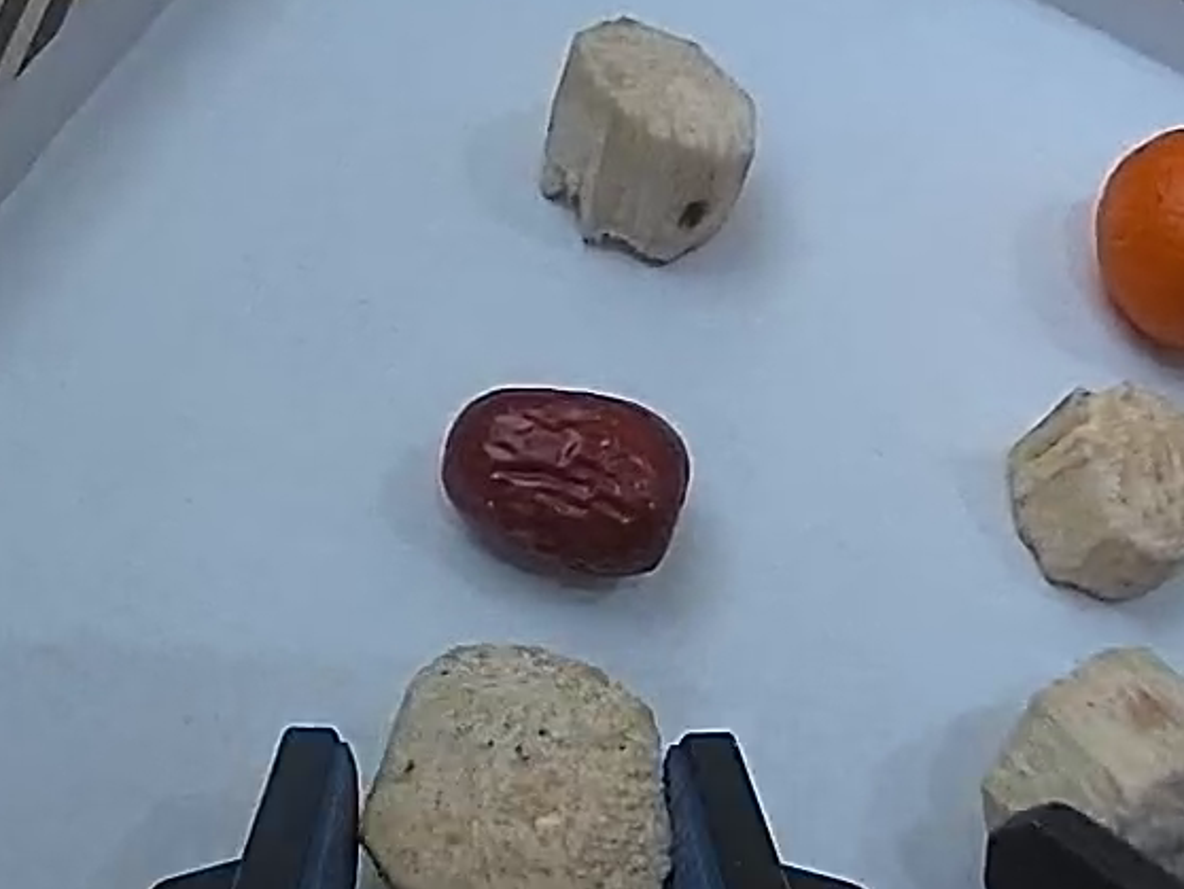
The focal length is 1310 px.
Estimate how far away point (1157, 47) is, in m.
0.215
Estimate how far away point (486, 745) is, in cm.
11.4
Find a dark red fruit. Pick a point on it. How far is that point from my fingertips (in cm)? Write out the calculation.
Where the fingertips would meet: pixel (496, 807), depth ≈ 13.1 cm
Dark red fruit: pixel (571, 482), depth ≈ 14.4 cm
Forward = object depth − fingertip depth = 14.4 − 13.1 = 1.3 cm
Right of the fingertips ≈ 0.8 cm
Down from the fingertips ≈ -3.3 cm
Distance = √(forward² + right² + down²) = √(1.3² + 0.8² + (-3.3)²) = 3.6 cm
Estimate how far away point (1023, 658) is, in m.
0.158
